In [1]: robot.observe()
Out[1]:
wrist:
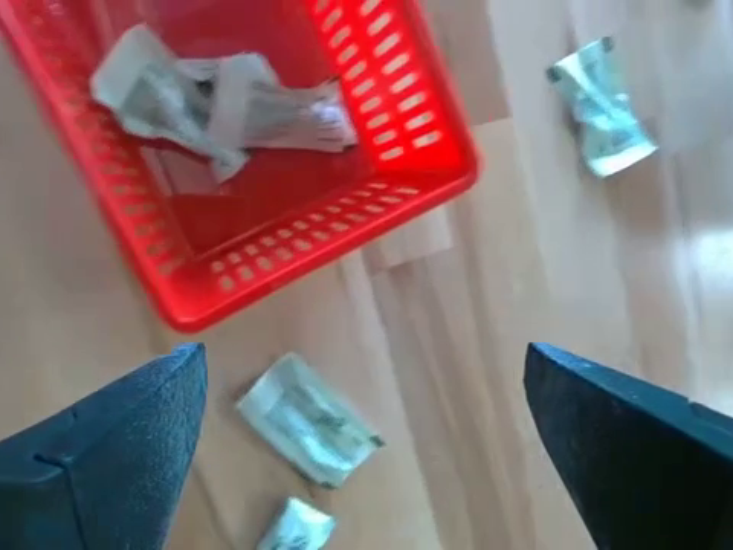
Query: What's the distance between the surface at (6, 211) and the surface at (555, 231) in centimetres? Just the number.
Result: 23.6
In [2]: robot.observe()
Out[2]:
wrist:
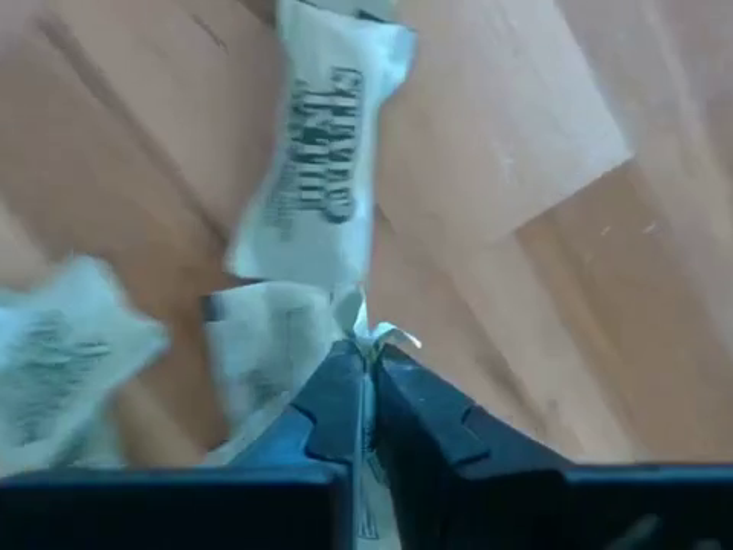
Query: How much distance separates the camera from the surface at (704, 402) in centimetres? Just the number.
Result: 13.4
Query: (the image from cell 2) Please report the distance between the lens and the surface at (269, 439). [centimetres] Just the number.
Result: 6.5
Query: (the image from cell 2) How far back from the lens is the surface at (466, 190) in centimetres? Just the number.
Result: 11.8
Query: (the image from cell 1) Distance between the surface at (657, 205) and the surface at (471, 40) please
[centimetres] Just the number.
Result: 13.2
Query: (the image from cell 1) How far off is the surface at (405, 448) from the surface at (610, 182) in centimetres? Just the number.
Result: 16.6
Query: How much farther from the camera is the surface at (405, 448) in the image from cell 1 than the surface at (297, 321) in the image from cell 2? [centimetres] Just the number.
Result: 11.6
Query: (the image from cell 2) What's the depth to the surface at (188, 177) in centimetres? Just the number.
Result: 11.4
